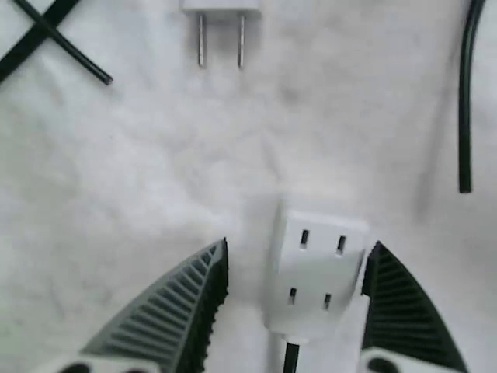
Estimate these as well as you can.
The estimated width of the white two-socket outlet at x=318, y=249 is 30 millimetres.
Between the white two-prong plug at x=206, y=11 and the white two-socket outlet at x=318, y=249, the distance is 83 millimetres.
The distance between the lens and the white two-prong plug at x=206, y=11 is 108 millimetres.
